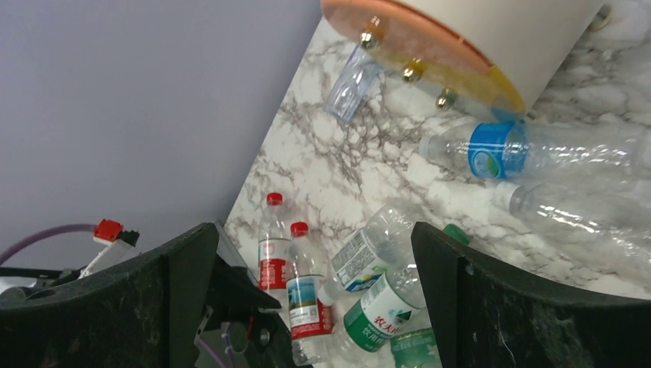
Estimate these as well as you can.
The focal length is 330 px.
Input: Estimate the camera-relative 3D coordinates of the bottle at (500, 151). Units: inches. Axes: x right, y up, z forward.
Output: (7.2, 1.4, 13.7)
Input: Please provide the camera-relative position of the green label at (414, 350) as an (x, y, z) triple in inches, using the convention x right, y up, z forward.
Output: (3.7, -7.1, 14.2)
